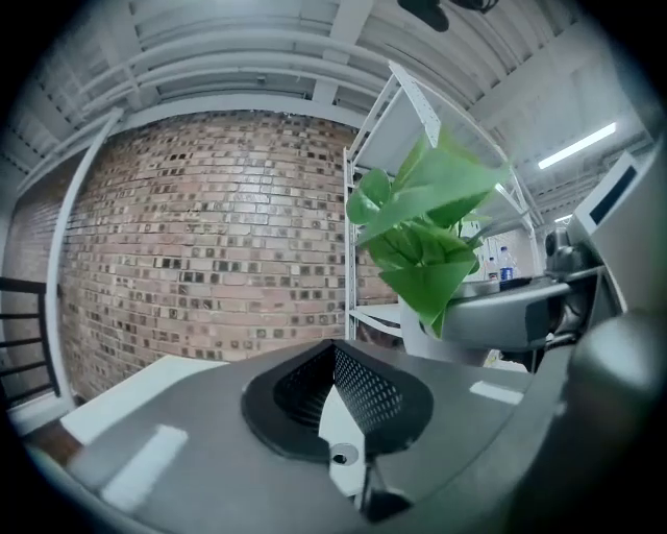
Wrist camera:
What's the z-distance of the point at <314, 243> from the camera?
Around 0.792 metres.
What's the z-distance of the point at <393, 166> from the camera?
Around 0.866 metres.
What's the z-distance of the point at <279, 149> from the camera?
Around 0.809 metres.
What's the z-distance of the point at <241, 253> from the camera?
Around 0.682 metres.
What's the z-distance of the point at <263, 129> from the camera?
Around 0.794 metres.
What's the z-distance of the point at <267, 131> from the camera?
Around 0.801 metres.
